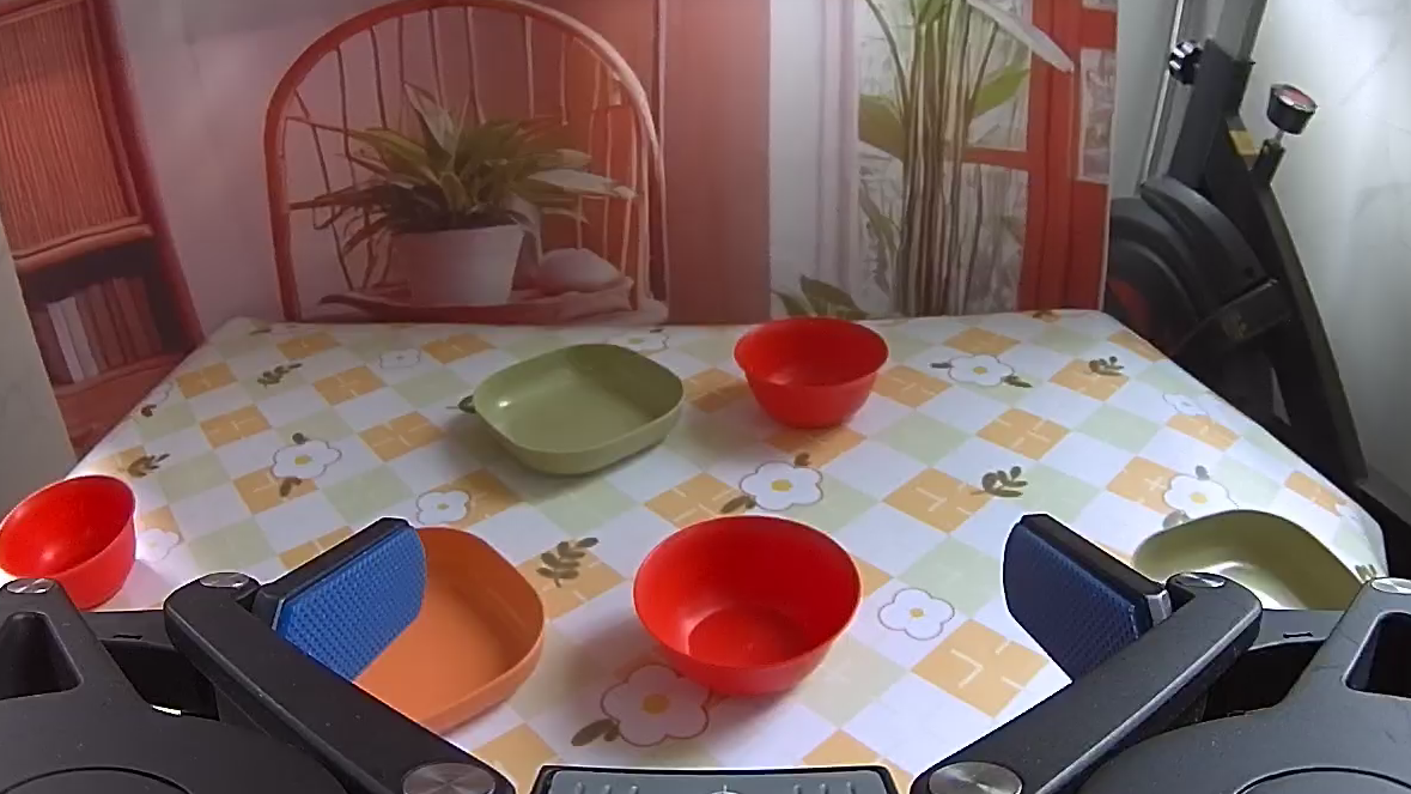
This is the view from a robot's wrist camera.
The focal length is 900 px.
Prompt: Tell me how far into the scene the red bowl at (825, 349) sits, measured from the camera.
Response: 72.6 cm

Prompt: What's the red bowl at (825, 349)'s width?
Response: 10.4 cm

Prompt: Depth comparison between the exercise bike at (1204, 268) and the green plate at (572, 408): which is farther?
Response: the exercise bike

